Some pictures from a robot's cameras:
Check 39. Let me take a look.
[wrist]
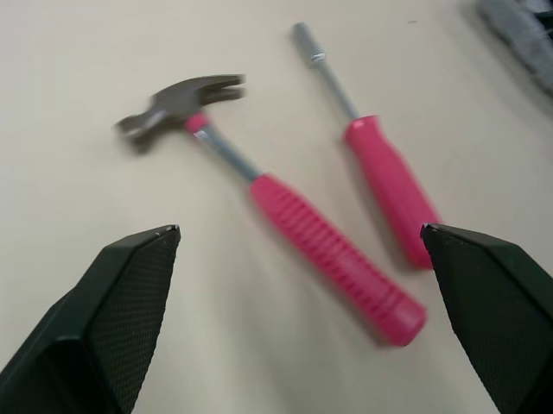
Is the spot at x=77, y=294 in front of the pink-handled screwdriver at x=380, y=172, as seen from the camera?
yes

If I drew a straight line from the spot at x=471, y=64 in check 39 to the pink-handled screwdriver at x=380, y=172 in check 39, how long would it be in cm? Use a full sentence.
The estimated distance from the pink-handled screwdriver at x=380, y=172 in check 39 to the spot at x=471, y=64 in check 39 is 11.1 centimeters.

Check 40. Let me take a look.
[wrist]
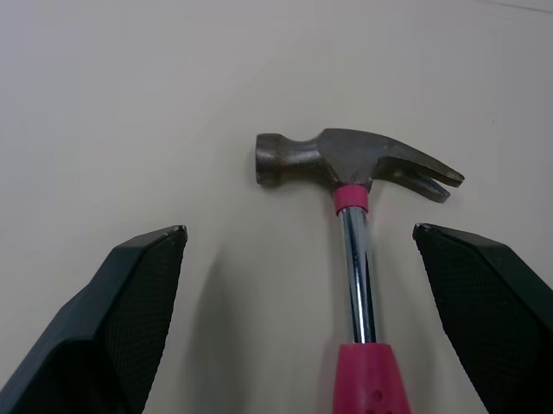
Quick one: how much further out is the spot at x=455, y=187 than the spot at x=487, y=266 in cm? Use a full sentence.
Along the depth axis, the spot at x=455, y=187 lies beyond the spot at x=487, y=266 by 6.5 centimeters.

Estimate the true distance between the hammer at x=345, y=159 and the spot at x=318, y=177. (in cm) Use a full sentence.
The distance of the hammer at x=345, y=159 from the spot at x=318, y=177 is about 1.3 centimeters.

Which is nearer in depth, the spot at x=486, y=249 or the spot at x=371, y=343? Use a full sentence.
Comparing how far the spot at x=486, y=249 and the spot at x=371, y=343 are from the camera, the nearer is the spot at x=486, y=249.

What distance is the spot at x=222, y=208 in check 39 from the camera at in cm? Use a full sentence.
The distance from the camera to the spot at x=222, y=208 in check 39 is 17.7 centimeters.

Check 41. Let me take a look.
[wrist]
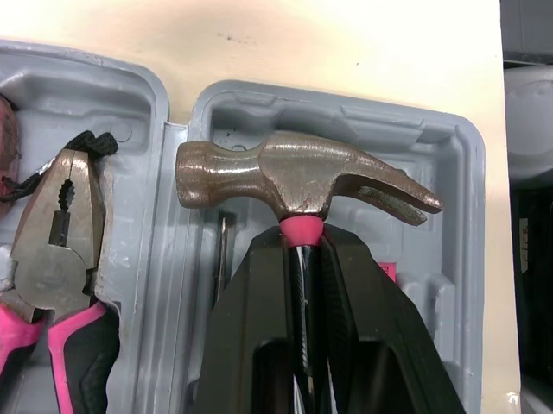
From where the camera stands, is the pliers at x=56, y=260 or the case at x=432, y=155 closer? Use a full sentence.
Of the pliers at x=56, y=260 and the case at x=432, y=155, nearest the camera position is the pliers.

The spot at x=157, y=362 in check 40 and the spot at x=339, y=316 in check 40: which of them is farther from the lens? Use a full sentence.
Out of the spot at x=157, y=362 in check 40 and the spot at x=339, y=316 in check 40, the one further from the camera is the spot at x=339, y=316 in check 40.

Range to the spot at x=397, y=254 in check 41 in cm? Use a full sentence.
The range from the camera to the spot at x=397, y=254 in check 41 is 13.8 centimeters.

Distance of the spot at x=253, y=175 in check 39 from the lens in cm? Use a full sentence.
In camera coordinates, the spot at x=253, y=175 in check 39 has a depth of 18.1 centimeters.

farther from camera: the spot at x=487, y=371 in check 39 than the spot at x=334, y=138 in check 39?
no

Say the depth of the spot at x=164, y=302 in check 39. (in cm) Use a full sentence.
Along the camera's viewing axis, the spot at x=164, y=302 in check 39 is 9.0 centimeters out.

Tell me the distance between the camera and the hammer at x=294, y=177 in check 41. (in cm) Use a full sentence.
The hammer at x=294, y=177 in check 41 appears at a camera distance of 9.7 centimeters.

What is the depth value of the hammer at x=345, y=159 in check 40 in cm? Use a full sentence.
The camera depth at the hammer at x=345, y=159 in check 40 is 13.1 centimeters.

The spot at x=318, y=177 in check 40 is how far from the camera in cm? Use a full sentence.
The camera depth at the spot at x=318, y=177 in check 40 is 13.7 centimeters.

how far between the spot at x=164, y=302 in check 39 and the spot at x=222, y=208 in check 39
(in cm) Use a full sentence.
distance from the spot at x=164, y=302 in check 39 to the spot at x=222, y=208 in check 39 is roughly 9.1 centimeters

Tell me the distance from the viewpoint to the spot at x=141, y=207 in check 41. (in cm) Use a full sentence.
In camera coordinates, the spot at x=141, y=207 in check 41 has a depth of 12.9 centimeters.

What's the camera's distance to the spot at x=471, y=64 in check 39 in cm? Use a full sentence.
Relative to the camera, the spot at x=471, y=64 in check 39 sits at a depth of 21.9 centimeters.

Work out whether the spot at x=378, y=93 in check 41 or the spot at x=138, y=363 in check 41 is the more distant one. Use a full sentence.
Between the spot at x=378, y=93 in check 41 and the spot at x=138, y=363 in check 41, the one lying at greater depth is the spot at x=378, y=93 in check 41.

